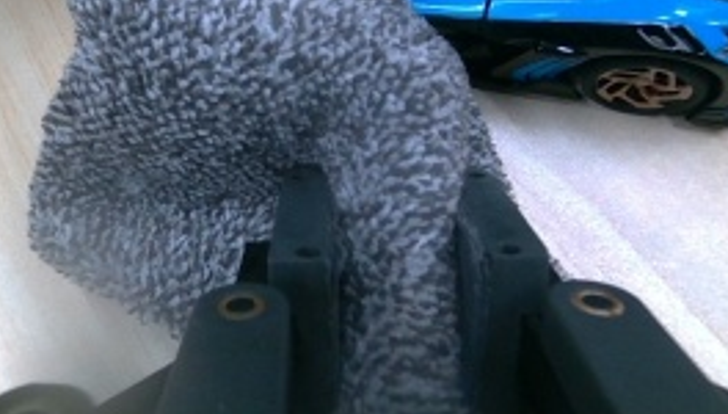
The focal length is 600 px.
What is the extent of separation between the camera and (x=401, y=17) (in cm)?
8.4

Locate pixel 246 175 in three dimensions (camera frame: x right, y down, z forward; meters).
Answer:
(-0.017, -0.005, 0.085)

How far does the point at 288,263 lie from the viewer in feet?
0.221

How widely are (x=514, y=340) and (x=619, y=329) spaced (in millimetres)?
12

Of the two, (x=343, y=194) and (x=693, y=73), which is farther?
(x=693, y=73)

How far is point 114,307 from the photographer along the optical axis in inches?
5.06

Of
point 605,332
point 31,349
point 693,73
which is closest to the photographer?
point 605,332

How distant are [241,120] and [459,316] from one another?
3.8cm

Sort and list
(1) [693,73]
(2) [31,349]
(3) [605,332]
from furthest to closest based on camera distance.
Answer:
(2) [31,349]
(1) [693,73]
(3) [605,332]

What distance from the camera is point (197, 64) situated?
0.075 meters

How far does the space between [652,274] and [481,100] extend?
4.8cm

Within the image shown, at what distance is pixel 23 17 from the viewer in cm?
15.0

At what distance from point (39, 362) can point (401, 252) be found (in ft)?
0.315

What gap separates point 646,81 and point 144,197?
0.091 meters

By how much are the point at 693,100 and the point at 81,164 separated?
10.8 centimetres

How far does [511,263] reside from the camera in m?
0.069

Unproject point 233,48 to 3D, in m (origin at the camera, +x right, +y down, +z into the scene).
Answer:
(-0.017, -0.020, 0.075)

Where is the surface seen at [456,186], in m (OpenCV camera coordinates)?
(0.012, -0.003, 0.080)

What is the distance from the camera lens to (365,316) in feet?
0.250

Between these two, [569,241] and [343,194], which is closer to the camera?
[343,194]

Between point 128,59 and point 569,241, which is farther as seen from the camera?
point 569,241

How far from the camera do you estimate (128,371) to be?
123 millimetres

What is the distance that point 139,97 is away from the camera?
3.05 inches
